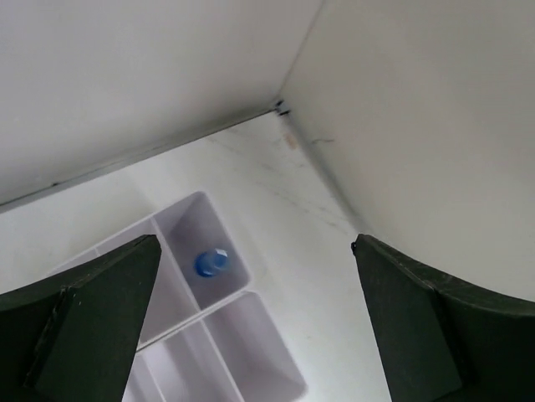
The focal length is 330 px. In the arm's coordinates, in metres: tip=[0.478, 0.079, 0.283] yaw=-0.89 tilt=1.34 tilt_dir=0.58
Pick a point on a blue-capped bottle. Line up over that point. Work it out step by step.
Blue-capped bottle: pixel (212, 261)
Where the gripper would land: (195, 294)
Gap right in the picture ~ 0.014 m
Gap up in the picture ~ 0.032 m
Picture right, in the arm's axes = (cos(yaw), sin(yaw)) = (cos(-0.89), sin(-0.89)) = (0.629, -0.777)
Picture up, in the arm's axes = (-sin(yaw), cos(yaw)) = (0.777, 0.629)
Move = gap right * picture right + gap up * picture up = 0.014 * (0.629, -0.777) + 0.032 * (0.777, 0.629) = (0.034, 0.009) m
New position = tip + move = (0.478, 0.079) + (0.034, 0.009) = (0.512, 0.088) m
Distance to move = sqrt(0.034**2 + 0.009**2) = 0.035 m
Lined up already (within 0.02 m)? 0.035 >= 0.02, so no
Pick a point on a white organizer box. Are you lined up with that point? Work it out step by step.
White organizer box: pixel (212, 347)
Where the gripper would land: (195, 294)
Gap right in the picture ~ 0.018 m
Gap up in the picture ~ -0.041 m
Picture right, in the arm's axes = (cos(yaw), sin(yaw)) = (cos(-0.89), sin(-0.89)) = (0.629, -0.777)
Picture up, in the arm's axes = (-sin(yaw), cos(yaw)) = (0.777, 0.629)
Move = gap right * picture right + gap up * picture up = 0.018 * (0.629, -0.777) + (-0.041) * (0.777, 0.629) = (-0.021, -0.040) m
New position = tip + move = (0.478, 0.079) + (-0.021, -0.040) = (0.457, 0.039) m
Distance to move = sqrt((-0.021)**2 + (-0.040)**2) = 0.045 m
Lined up (within 0.02 m)? 0.045 >= 0.02, so no
